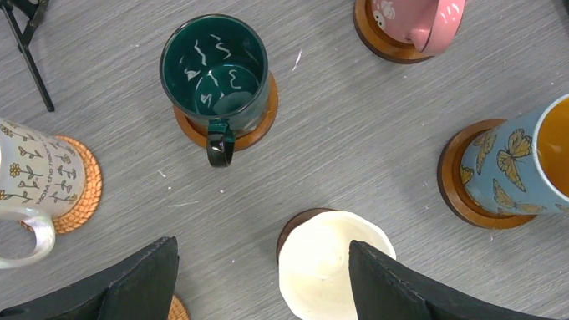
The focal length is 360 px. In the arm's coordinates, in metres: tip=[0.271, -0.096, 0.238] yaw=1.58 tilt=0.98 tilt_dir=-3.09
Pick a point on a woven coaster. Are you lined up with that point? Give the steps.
Woven coaster: at (178, 318)
Where the gripper would land if lowered vertically: (277, 243)
Error right in the image ≈ -0.101 m
Error up in the image ≈ -0.076 m
Image right, in the arm's axes = (cos(yaw), sin(yaw)) = (cos(1.58), sin(1.58)) = (-0.009, 1.000)
Image up, in the arm's axes = (-sin(yaw), cos(yaw)) = (-1.000, -0.009)
Move = error right * image right + error up * image up = -0.101 * (-0.009, 1.000) + (-0.076) * (-1.000, -0.009) = (0.077, -0.100) m
New position = tip + move = (0.271, -0.096) + (0.077, -0.100) = (0.348, -0.196) m
Length of the move = sqrt(0.077^2 + (-0.100)^2) = 0.126 m
Lined up (within 0.02 m)? 0.126 >= 0.02, so no
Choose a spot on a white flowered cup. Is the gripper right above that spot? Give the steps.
White flowered cup: at (23, 187)
Where the gripper would land if lowered vertically: (277, 243)
Error right in the image ≈ -0.203 m
Error up in the image ≈ 0.044 m
Image right, in the arm's axes = (cos(yaw), sin(yaw)) = (cos(1.58), sin(1.58)) = (-0.009, 1.000)
Image up, in the arm's axes = (-sin(yaw), cos(yaw)) = (-1.000, -0.009)
Move = error right * image right + error up * image up = -0.203 * (-0.009, 1.000) + 0.044 * (-1.000, -0.009) = (-0.042, -0.203) m
New position = tip + move = (0.271, -0.096) + (-0.042, -0.203) = (0.229, -0.299) m
Length of the move = sqrt((-0.042)^2 + (-0.203)^2) = 0.207 m
Lined up (within 0.02 m)? 0.207 >= 0.02, so no
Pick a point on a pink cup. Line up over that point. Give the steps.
Pink cup: at (419, 22)
Where the gripper would land if lowered vertically: (277, 243)
Error right in the image ≈ 0.129 m
Error up in the image ≈ 0.197 m
Image right, in the arm's axes = (cos(yaw), sin(yaw)) = (cos(1.58), sin(1.58)) = (-0.009, 1.000)
Image up, in the arm's axes = (-sin(yaw), cos(yaw)) = (-1.000, -0.009)
Move = error right * image right + error up * image up = 0.129 * (-0.009, 1.000) + 0.197 * (-1.000, -0.009) = (-0.198, 0.127) m
New position = tip + move = (0.271, -0.096) + (-0.198, 0.127) = (0.073, 0.031) m
Length of the move = sqrt((-0.198)^2 + 0.127^2) = 0.235 m
Lined up to begin with (within 0.02 m)? 0.235 >= 0.02, so no
